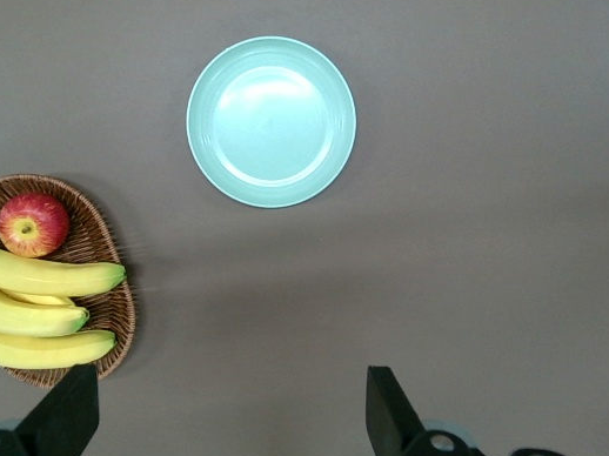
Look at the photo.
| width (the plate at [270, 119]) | 20 cm. |
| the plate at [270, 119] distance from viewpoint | 55 cm. |
